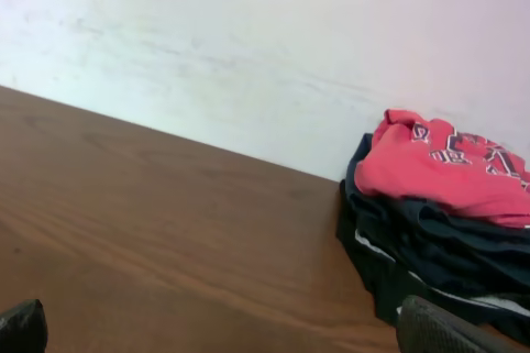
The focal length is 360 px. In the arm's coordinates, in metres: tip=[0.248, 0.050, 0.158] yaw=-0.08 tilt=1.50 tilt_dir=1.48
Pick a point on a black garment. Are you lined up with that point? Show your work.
Black garment: at (494, 260)
Where the gripper would land if lowered straight down: below the picture
Offset right in the picture ≈ 0.280 m
Offset up in the picture ≈ 0.201 m
Picture right, in the arm's axes = (cos(yaw), sin(yaw)) = (cos(-0.08), sin(-0.08)) = (0.997, -0.080)
Picture up, in the arm's axes = (-sin(yaw), cos(yaw)) = (0.080, 0.997)
Move = offset right * picture right + offset up * picture up = 0.280 * (0.997, -0.080) + 0.201 * (0.080, 0.997) = (0.295, 0.178) m
Goal = tip + move = (0.248, 0.050) + (0.295, 0.178) = (0.543, 0.228) m
Length of the move = sqrt(0.295^2 + 0.178^2) = 0.345 m
Lined up (within 0.02 m)? 0.345 >= 0.02, so no
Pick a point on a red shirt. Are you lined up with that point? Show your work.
Red shirt: at (433, 163)
Where the gripper would land if lowered straight down: below the picture
Offset right in the picture ≈ 0.240 m
Offset up in the picture ≈ 0.288 m
Picture right, in the arm's axes = (cos(yaw), sin(yaw)) = (cos(-0.08), sin(-0.08)) = (0.997, -0.080)
Picture up, in the arm's axes = (-sin(yaw), cos(yaw)) = (0.080, 0.997)
Move = offset right * picture right + offset up * picture up = 0.240 * (0.997, -0.080) + 0.288 * (0.080, 0.997) = (0.262, 0.268) m
Goal = tip + move = (0.248, 0.050) + (0.262, 0.268) = (0.510, 0.318) m
Length of the move = sqrt(0.262^2 + 0.268^2) = 0.375 m
Lined up (within 0.02 m)? 0.375 >= 0.02, so no
